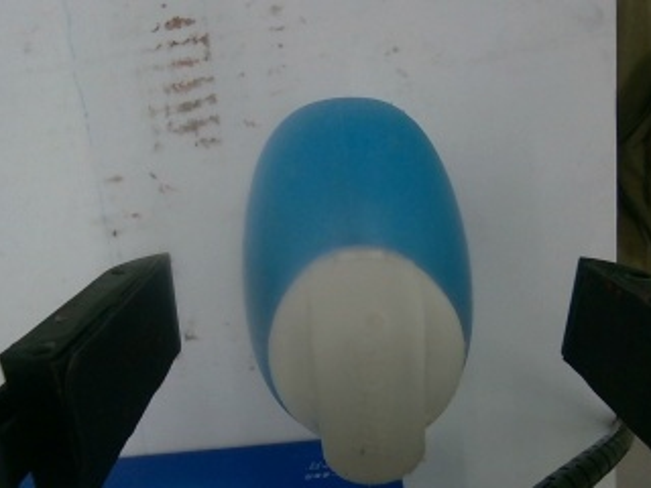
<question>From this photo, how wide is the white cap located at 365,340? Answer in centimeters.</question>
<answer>Just about 3.1 cm.</answer>
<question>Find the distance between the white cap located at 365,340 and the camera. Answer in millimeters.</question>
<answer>It's about 65 mm away.</answer>
